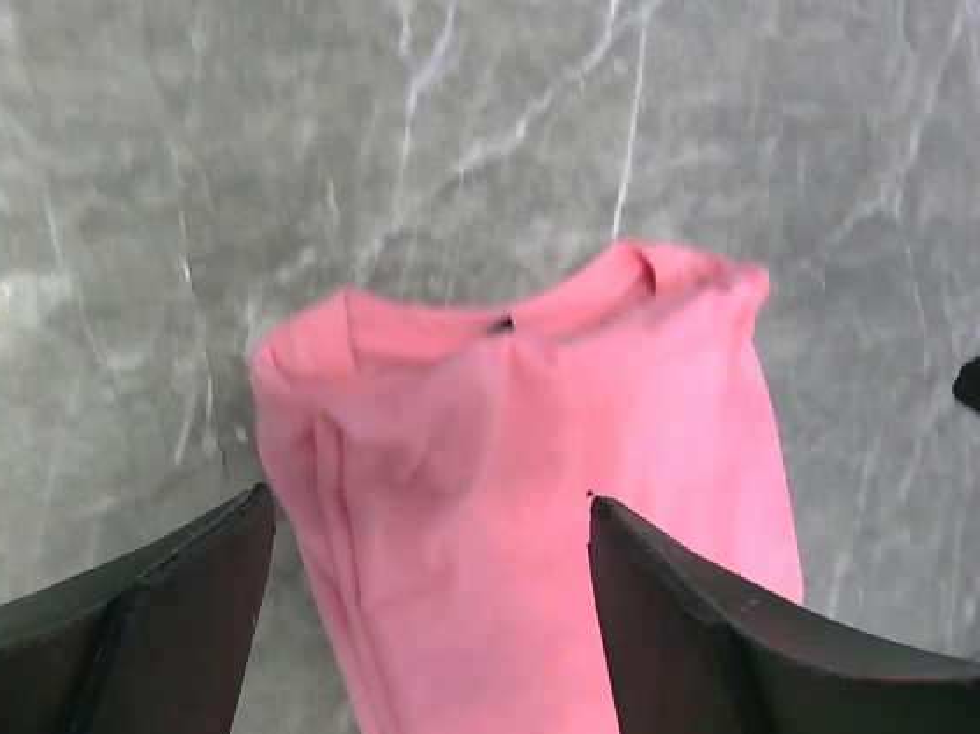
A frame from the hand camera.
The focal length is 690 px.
1. What is the forward (approach-axis) distance from the jaw tips to the pink cloth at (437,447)? Give it in centimetres.
6.3 cm
